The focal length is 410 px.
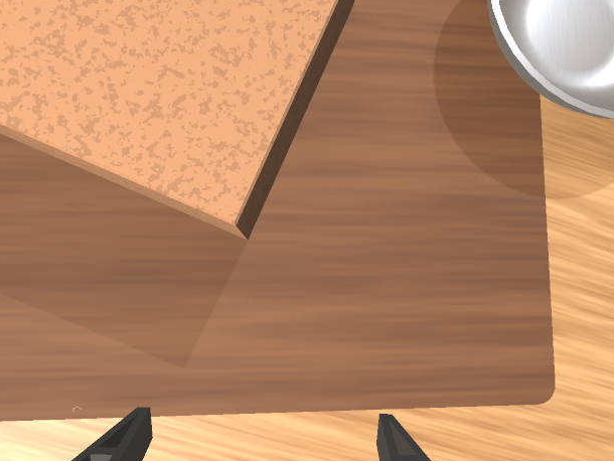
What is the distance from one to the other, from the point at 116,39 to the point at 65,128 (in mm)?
29

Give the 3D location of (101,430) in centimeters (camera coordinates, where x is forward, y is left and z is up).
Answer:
(16.3, 8.1, -7.8)

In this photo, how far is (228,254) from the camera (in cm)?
17.3

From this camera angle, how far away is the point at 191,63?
0.12 meters

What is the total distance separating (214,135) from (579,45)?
18.0 cm

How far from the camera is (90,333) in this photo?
0.17m

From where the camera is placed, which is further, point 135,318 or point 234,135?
point 135,318

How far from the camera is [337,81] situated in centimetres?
18.4

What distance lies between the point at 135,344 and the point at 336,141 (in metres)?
0.12

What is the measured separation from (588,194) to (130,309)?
0.21 meters

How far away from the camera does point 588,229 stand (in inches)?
7.37

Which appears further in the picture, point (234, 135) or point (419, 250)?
point (419, 250)

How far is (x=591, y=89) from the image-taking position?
18.8 cm

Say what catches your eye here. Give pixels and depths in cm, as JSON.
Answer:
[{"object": "bowl", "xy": [571, 45], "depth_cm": 19.1}, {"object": "box", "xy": [165, 86], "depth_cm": 11.9}]

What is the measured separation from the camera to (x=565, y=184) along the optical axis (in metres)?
0.19

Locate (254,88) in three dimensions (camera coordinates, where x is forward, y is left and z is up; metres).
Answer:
(0.121, 0.015, 0.042)

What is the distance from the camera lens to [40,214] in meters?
0.17
